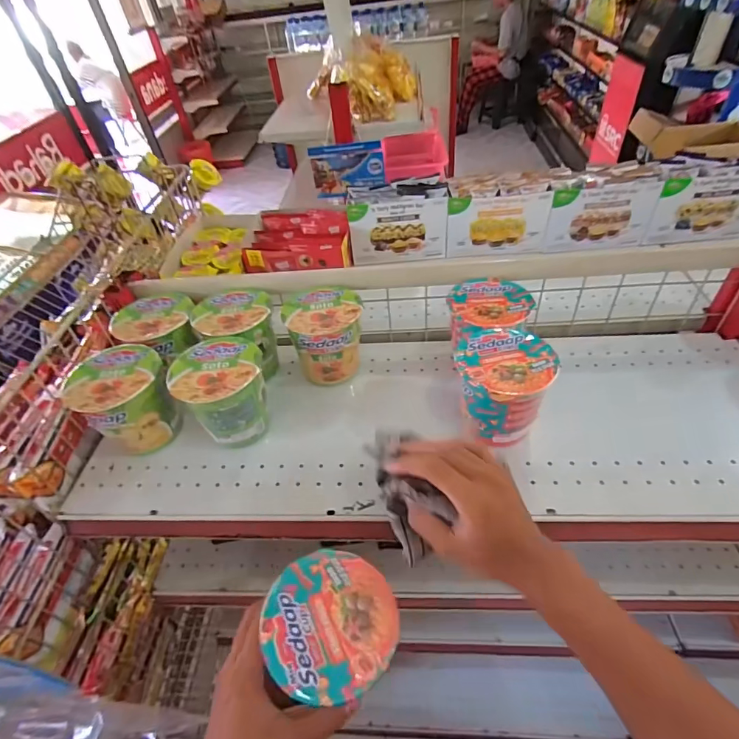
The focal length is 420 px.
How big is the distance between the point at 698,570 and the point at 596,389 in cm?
32.5

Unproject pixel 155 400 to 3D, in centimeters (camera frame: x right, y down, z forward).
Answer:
(-26.0, 3.7, 51.7)

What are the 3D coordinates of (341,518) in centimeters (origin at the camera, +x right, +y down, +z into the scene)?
(-3.1, 16.8, 47.7)

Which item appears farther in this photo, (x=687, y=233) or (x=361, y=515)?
(x=687, y=233)

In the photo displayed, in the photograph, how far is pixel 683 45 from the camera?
1.876m

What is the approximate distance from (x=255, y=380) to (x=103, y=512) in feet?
0.786

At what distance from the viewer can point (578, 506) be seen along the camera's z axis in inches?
18.14

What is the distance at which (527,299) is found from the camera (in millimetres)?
548

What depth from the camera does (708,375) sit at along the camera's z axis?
1.878 feet

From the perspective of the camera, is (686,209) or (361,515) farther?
(686,209)

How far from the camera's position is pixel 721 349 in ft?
1.979

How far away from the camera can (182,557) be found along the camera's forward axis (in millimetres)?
704

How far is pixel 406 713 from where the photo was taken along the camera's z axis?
1068 millimetres

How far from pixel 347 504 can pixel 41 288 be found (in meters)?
1.940

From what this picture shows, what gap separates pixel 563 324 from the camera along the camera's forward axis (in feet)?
2.134

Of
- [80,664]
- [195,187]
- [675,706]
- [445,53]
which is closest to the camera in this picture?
[675,706]

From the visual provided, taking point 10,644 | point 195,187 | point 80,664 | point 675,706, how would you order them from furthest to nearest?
point 195,187 > point 80,664 > point 10,644 > point 675,706

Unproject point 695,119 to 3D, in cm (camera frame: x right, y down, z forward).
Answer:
(162.0, -123.9, 210.6)

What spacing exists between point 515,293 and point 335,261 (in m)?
0.337

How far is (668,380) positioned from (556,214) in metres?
0.347

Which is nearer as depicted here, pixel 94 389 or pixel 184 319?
pixel 94 389

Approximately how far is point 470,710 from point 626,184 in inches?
47.89

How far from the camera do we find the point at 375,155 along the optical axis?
1.523 metres
